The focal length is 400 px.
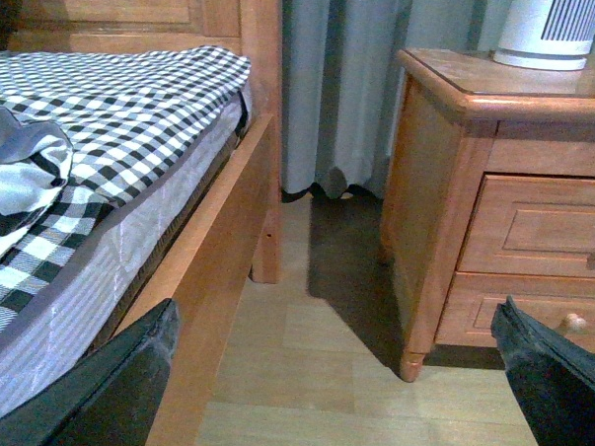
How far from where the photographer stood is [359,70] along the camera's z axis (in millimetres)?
1021

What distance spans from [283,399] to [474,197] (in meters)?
0.425

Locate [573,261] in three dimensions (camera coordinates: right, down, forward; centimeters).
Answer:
(36.0, 5.1, 50.7)

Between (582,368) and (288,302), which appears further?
(288,302)

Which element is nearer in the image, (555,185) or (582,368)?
(582,368)

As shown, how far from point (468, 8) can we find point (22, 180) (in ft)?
3.281

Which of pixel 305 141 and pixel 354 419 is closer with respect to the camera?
pixel 354 419

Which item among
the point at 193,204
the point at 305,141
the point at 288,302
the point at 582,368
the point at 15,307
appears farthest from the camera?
the point at 305,141

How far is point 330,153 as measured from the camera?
1161 mm

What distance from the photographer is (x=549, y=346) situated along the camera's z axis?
8.0 centimetres

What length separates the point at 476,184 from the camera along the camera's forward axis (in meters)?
0.465

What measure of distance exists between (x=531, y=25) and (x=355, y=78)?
510 mm

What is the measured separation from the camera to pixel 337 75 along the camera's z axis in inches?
40.40

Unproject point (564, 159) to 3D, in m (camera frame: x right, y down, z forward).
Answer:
(0.305, -0.073, 0.447)

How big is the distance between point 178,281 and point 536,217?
43.1 centimetres

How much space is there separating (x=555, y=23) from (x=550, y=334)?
62.4 cm

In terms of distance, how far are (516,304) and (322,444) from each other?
346 millimetres

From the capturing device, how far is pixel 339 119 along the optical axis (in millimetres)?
1070

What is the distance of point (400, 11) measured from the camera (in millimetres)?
971

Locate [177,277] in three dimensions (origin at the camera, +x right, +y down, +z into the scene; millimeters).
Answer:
(-86, 39, 281)

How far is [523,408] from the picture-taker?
87 millimetres

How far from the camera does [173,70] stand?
20.34 inches

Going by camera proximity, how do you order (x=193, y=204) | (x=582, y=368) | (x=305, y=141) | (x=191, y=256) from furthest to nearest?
(x=305, y=141) > (x=193, y=204) > (x=191, y=256) > (x=582, y=368)
